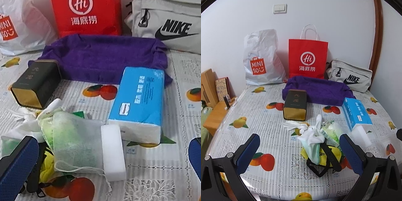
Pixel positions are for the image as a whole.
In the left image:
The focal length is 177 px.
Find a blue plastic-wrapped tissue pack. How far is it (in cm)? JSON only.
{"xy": [137, 104], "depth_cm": 30.0}
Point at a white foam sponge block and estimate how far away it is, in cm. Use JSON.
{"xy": [114, 151], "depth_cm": 24.0}
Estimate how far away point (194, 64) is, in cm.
48.4
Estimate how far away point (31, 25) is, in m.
0.55
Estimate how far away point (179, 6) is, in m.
0.50
